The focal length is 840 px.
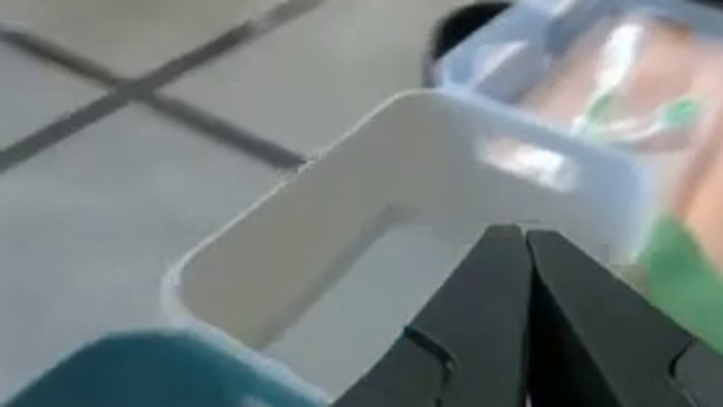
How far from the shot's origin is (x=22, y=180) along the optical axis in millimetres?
1921

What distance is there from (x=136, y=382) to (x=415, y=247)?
0.185 meters

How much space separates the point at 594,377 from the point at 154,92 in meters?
2.258

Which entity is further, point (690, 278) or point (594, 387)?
point (690, 278)

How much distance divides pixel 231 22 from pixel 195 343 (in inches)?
93.95

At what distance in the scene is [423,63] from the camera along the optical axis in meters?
2.428

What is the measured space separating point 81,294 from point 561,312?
1.660 meters

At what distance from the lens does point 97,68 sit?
232.7cm

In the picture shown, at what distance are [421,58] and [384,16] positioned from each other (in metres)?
0.297

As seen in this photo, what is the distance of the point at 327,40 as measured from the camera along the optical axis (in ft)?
8.246

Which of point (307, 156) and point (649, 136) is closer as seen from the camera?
point (649, 136)

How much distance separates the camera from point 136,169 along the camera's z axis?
196.0 cm

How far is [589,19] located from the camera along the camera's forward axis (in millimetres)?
605

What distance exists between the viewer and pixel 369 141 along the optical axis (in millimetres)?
415

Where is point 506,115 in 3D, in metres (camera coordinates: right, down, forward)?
(0.074, -0.045, 0.420)

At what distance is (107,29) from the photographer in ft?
8.248

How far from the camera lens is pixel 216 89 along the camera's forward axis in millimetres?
2261

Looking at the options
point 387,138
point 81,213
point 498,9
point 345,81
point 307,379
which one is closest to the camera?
point 307,379

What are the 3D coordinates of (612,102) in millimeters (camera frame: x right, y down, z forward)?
(176, -71, 571)

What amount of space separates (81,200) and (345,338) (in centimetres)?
157.8

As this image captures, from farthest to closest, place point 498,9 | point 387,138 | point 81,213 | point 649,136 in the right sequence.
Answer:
point 81,213 > point 498,9 > point 649,136 > point 387,138

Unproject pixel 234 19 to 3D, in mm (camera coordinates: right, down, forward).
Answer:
(-386, -568, 2597)

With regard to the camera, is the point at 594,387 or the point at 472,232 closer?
the point at 594,387
